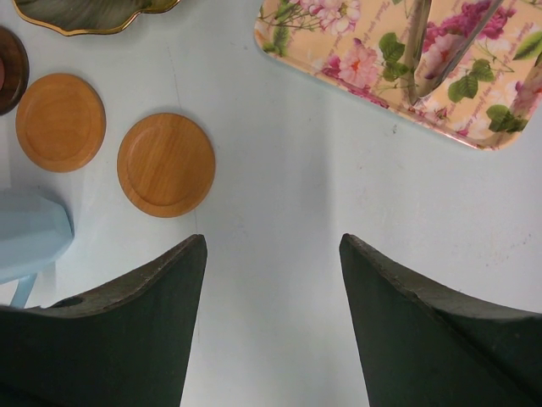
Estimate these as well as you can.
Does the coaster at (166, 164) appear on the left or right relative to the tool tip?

left

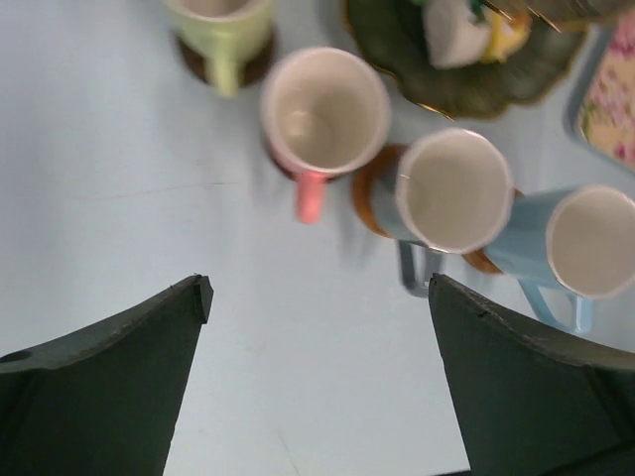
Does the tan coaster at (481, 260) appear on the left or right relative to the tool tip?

right

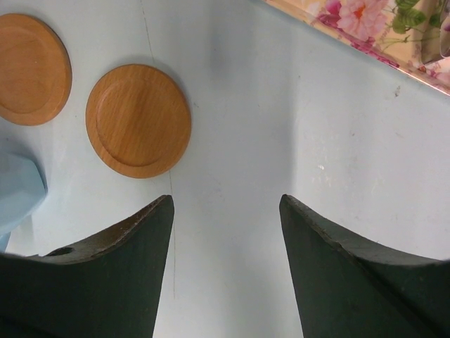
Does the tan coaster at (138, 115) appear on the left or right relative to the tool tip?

left

